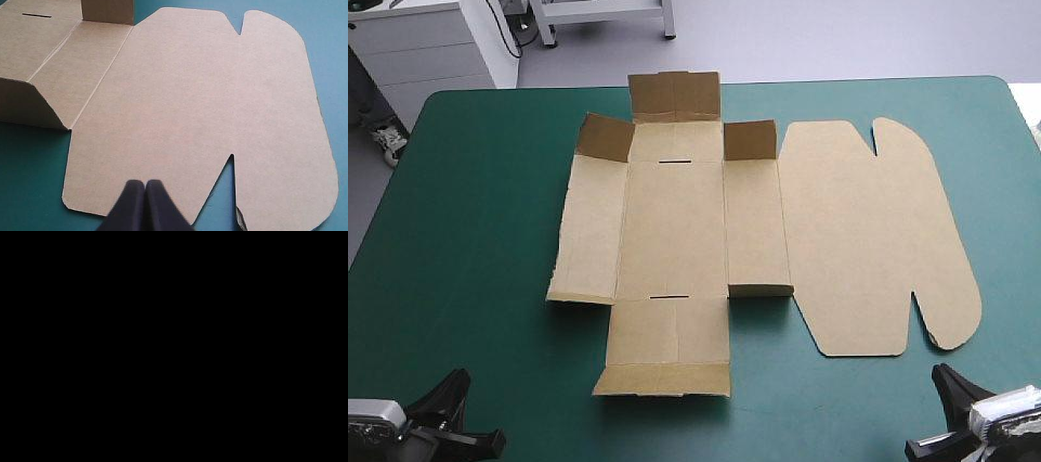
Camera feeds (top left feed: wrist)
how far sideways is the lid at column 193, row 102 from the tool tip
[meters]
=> Right 0.065 meters
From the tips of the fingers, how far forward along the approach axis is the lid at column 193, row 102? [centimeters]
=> 28.7 centimeters
